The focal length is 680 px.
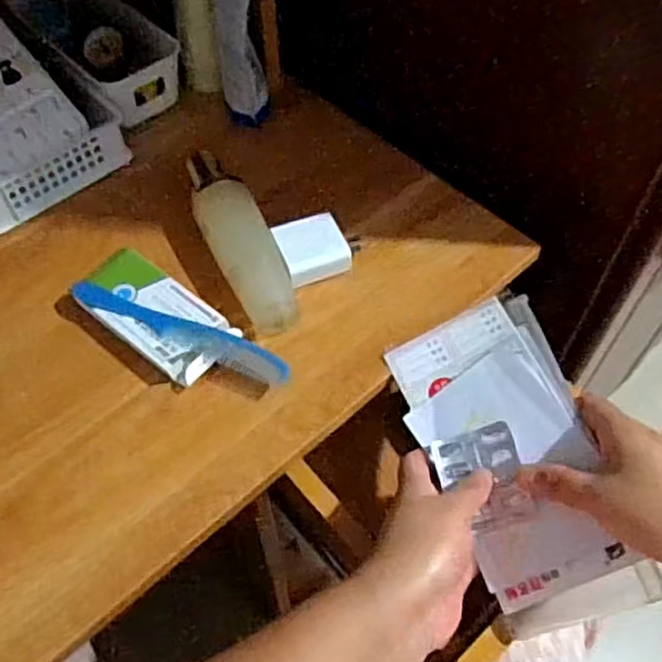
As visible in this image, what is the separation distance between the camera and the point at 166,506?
17.48 inches

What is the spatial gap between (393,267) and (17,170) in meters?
0.323

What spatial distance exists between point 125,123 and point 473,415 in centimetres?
39.8

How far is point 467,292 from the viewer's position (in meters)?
0.539

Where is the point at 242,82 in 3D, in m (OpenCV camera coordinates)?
(-0.080, -0.223, 0.596)

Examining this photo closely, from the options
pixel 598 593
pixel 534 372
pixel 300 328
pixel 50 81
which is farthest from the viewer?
pixel 50 81

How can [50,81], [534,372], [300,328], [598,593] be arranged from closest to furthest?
[598,593] → [534,372] → [300,328] → [50,81]

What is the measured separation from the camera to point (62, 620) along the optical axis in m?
0.410

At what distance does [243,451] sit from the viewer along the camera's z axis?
463 mm

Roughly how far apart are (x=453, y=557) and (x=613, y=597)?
0.103 metres

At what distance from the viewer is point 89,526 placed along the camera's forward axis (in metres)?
0.439

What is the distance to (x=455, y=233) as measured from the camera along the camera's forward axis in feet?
1.856

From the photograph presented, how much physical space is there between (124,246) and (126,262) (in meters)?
0.039

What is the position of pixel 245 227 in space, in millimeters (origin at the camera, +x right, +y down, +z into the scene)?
(-67, -80, 521)

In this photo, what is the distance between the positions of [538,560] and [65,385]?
0.342m

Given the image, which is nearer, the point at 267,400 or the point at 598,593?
the point at 598,593

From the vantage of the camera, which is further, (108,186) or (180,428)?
(108,186)

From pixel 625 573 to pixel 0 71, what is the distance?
0.588 m

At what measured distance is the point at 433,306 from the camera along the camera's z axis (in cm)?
53.2

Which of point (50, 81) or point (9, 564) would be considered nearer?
point (9, 564)

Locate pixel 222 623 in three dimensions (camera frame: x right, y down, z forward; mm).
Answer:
(-85, 227, 542)

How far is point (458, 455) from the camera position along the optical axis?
1.519 ft

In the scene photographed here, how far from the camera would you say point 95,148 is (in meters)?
0.582
